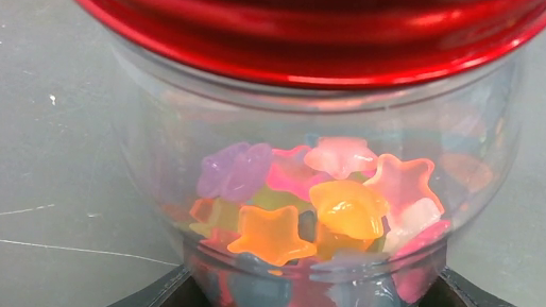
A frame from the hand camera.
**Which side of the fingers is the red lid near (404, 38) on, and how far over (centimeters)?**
Around 4.9 centimeters to the right.

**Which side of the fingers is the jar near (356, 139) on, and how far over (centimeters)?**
Around 1.9 centimeters to the right.

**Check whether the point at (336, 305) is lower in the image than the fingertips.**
Yes.

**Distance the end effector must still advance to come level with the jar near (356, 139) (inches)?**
Around 2.6 inches to go.

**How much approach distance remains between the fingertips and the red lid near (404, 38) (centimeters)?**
About 14.0 centimeters.

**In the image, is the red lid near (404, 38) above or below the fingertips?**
In the image, the red lid near (404, 38) is above the fingertips.

